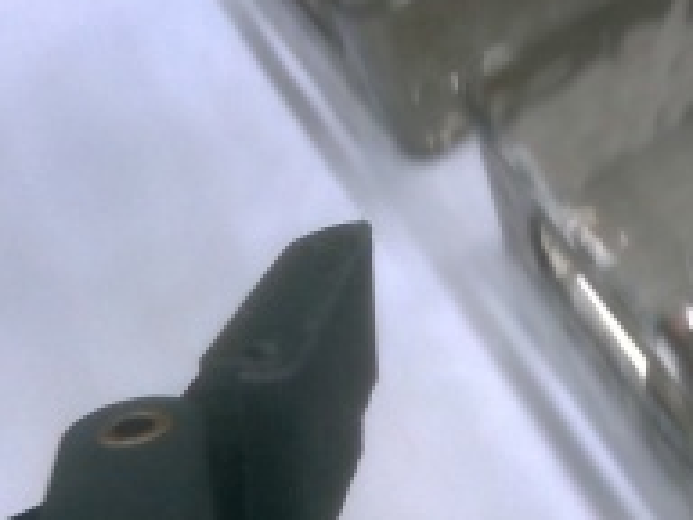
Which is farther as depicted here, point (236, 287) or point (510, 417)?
point (236, 287)

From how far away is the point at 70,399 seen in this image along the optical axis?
0.280 metres

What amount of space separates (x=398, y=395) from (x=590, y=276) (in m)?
0.093

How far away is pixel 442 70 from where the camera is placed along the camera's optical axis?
25.0 cm

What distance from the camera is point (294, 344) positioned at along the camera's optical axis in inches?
2.94

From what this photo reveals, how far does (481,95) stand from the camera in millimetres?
195

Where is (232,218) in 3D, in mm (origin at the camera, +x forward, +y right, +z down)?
(297, -39, -15)

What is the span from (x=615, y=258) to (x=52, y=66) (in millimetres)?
256

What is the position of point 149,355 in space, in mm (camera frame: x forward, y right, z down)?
(279, -63, 31)

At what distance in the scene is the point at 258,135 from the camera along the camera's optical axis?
313mm

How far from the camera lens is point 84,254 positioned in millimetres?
308

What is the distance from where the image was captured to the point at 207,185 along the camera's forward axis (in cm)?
30.8

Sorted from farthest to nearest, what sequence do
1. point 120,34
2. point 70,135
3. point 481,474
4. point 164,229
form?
point 120,34 > point 70,135 > point 164,229 > point 481,474

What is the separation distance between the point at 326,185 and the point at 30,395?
12.0cm

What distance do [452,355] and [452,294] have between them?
0.021 m

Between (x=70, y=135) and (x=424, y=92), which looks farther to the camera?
(x=70, y=135)

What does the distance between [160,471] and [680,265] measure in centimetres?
20.8

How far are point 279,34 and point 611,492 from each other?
22.6 cm

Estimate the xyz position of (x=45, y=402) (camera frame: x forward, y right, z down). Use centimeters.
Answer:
(28.2, -9.6, 4.6)

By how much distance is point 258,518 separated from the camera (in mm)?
73

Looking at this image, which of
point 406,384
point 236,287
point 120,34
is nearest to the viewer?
point 406,384

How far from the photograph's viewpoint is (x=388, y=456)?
0.237m

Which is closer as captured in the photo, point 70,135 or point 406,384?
point 406,384
